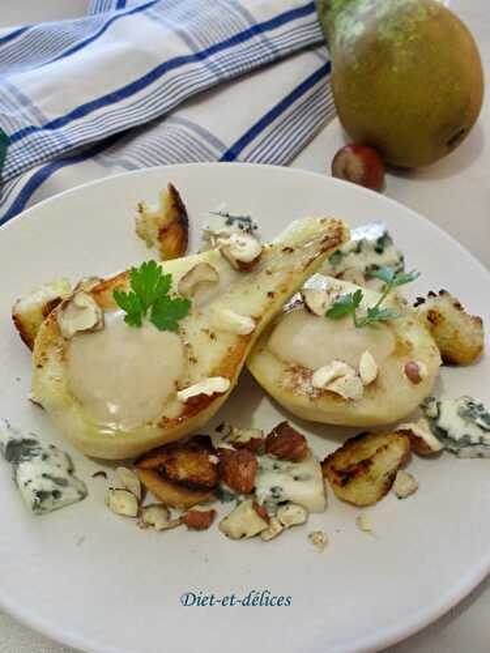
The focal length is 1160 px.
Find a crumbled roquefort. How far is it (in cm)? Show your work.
Position in the image: (365, 256)
Edges: (324, 273), (392, 243)
Apparent size = sqrt((392 - 324)**2 + (273 - 243)**2) = 74 px
Real size ~ 2.6 cm
Distance from the camera = focal length * real size / apparent size = 1160 * 2.6 / 74 = 40.8 cm
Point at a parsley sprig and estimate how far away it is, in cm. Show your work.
Position in the image: (375, 310)
Edges: (332, 319), (418, 272)
Apparent size = sqrt((418 - 332)**2 + (319 - 272)**2) = 98 px
Real size ~ 3.1 cm
Distance from the camera = focal length * real size / apparent size = 1160 * 3.1 / 98 = 36.7 cm
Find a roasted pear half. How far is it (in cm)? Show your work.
Position in the image: (169, 365)
Edges: (51, 417), (346, 229)
Apparent size = sqrt((346 - 51)**2 + (417 - 229)**2) = 350 px
Real size ~ 10.7 cm
Distance from the camera = focal length * real size / apparent size = 1160 * 10.7 / 350 = 35.5 cm
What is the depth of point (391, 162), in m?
0.480
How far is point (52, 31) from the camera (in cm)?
51.9
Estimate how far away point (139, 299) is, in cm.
35.5
